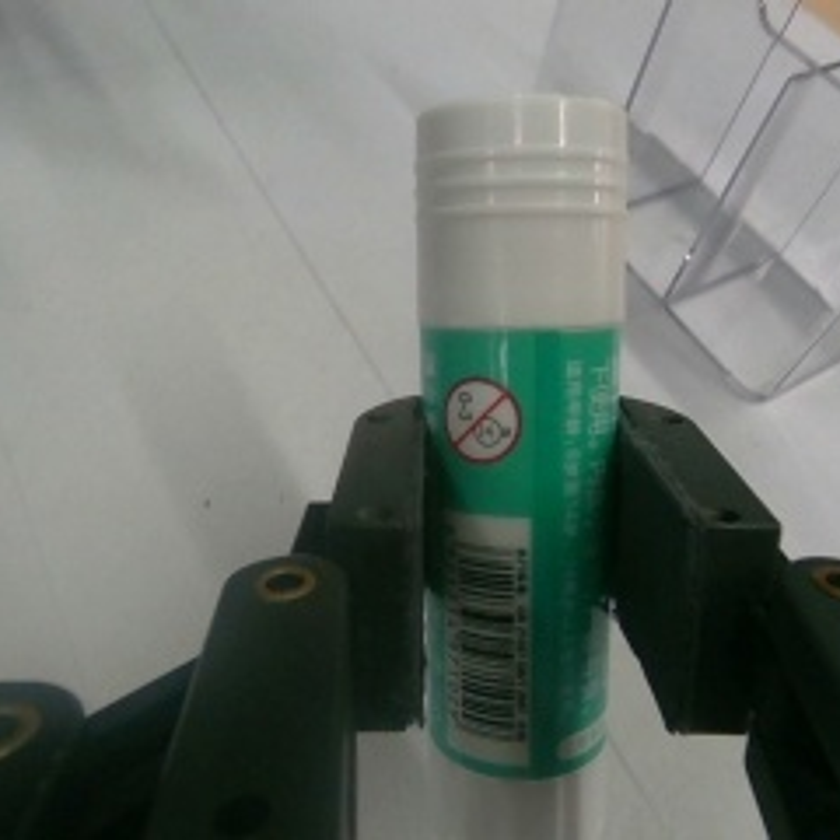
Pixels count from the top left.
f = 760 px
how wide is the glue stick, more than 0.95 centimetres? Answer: Yes.
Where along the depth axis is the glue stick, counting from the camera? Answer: 8.5 centimetres.
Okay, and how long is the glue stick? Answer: 8.7 centimetres.
